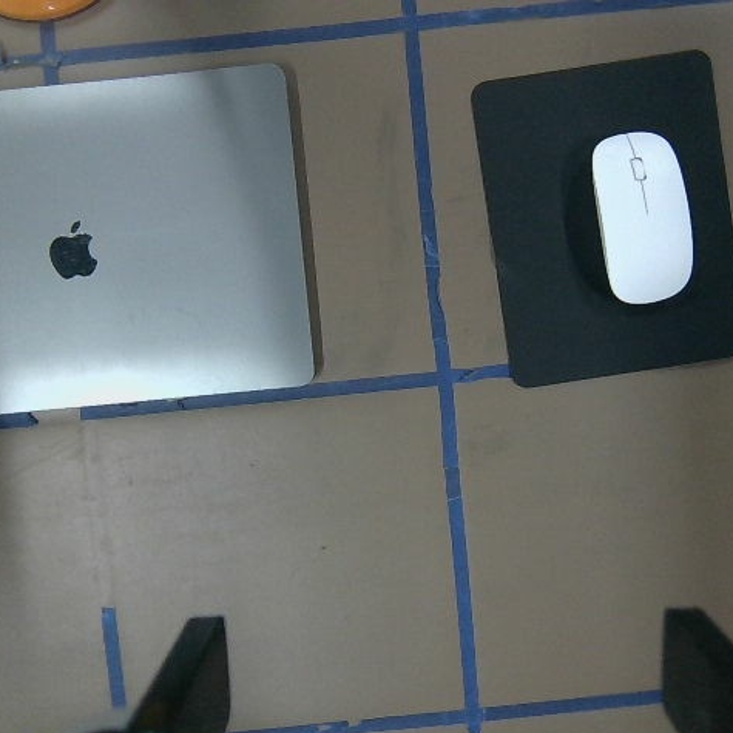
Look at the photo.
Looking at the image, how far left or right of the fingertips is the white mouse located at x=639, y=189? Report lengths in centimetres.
right by 14.5
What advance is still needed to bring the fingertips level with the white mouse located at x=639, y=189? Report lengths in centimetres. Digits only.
31.3
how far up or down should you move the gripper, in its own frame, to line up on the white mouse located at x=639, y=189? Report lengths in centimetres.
up by 14.3
